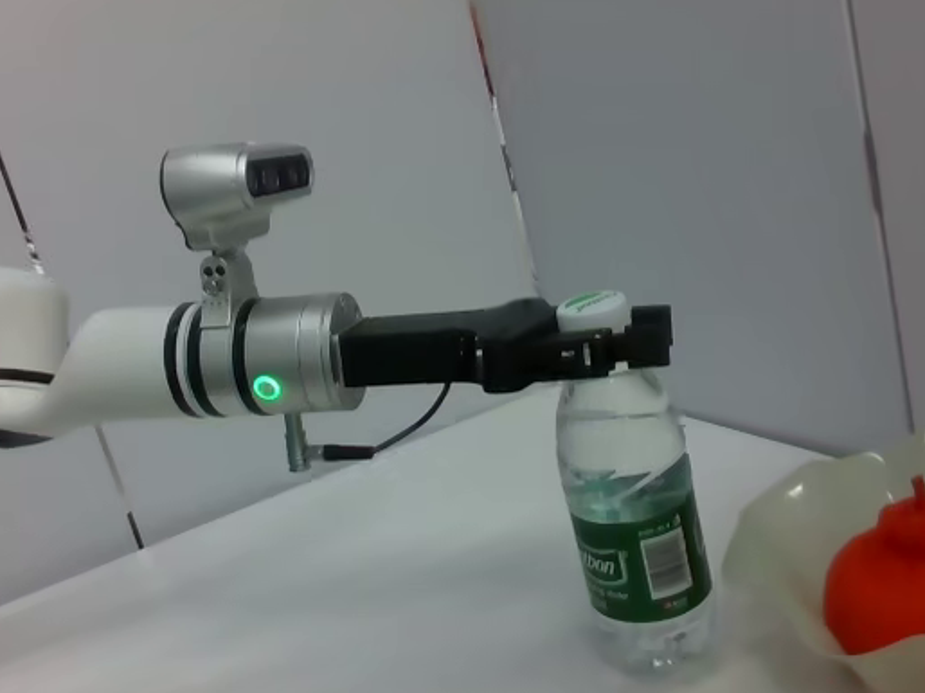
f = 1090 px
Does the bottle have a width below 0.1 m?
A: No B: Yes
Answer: B
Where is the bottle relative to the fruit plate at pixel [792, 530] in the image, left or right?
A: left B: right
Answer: A
